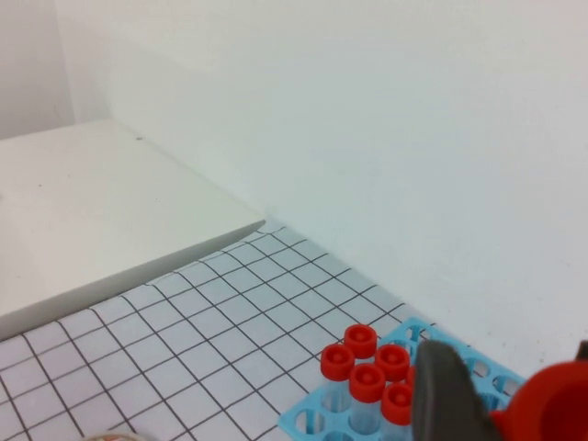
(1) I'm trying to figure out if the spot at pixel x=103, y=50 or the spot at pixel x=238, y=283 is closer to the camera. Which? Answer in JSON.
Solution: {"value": "spot at pixel x=238, y=283"}
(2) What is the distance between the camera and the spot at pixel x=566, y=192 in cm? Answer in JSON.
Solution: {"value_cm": 47.8}
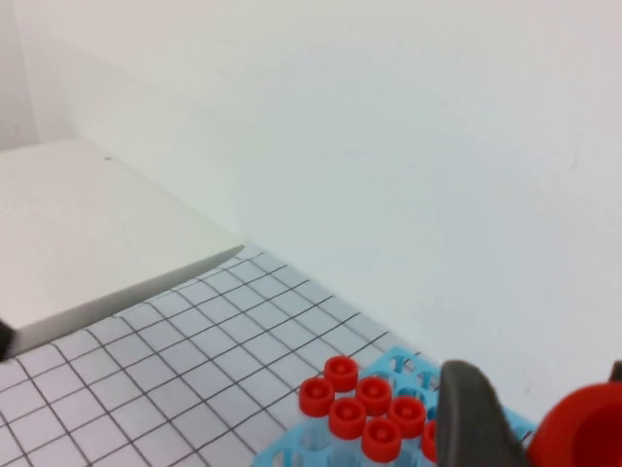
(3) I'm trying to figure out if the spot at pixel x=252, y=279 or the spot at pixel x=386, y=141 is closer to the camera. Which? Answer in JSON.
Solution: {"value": "spot at pixel x=386, y=141"}
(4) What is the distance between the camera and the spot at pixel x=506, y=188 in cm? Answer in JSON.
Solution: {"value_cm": 51.3}
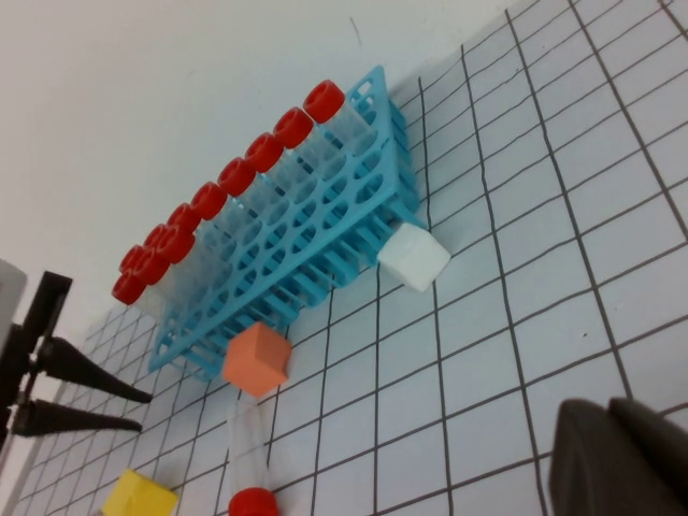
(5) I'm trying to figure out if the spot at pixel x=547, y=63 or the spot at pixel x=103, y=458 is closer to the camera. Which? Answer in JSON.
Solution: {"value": "spot at pixel x=547, y=63"}
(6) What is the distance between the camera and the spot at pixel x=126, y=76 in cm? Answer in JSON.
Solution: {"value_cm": 65.1}
